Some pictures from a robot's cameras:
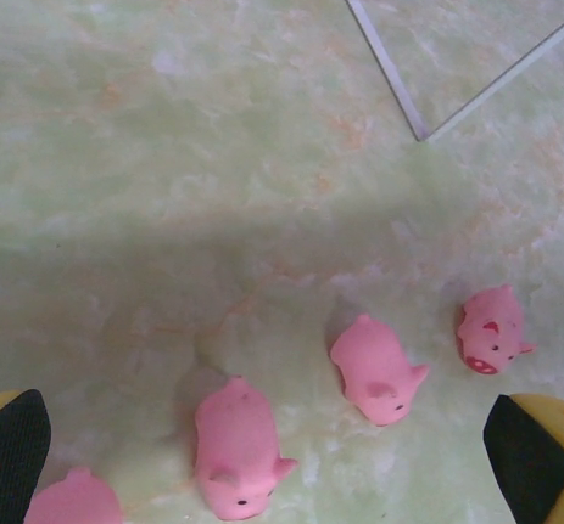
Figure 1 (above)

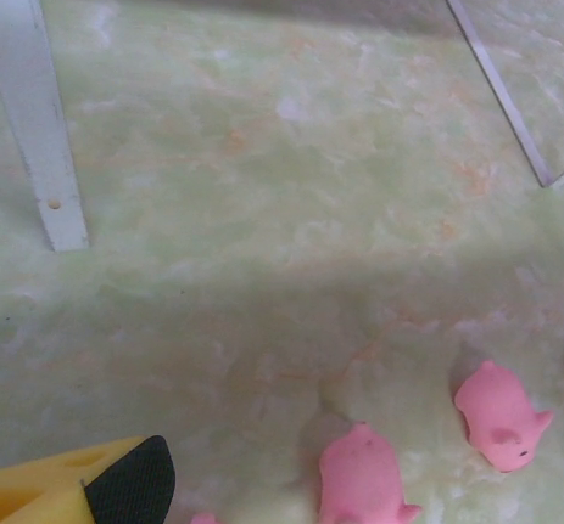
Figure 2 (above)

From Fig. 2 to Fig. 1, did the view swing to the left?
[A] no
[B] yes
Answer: A
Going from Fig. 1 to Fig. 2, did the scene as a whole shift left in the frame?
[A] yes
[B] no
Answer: B
